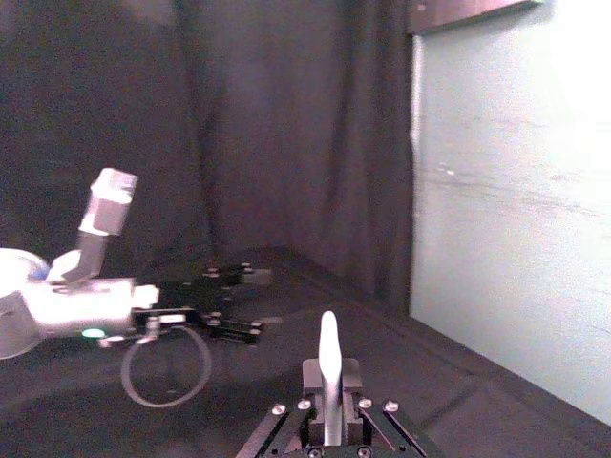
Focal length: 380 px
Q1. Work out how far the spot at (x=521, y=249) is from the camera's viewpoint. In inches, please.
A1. 28.3 in.

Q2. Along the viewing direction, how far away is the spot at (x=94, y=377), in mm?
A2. 465 mm.

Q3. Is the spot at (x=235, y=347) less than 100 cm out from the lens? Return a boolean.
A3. True

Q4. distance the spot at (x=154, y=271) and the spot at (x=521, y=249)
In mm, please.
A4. 748 mm.

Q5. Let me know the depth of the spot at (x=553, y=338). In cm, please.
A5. 69.8 cm.

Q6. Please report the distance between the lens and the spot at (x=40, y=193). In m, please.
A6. 0.706 m.

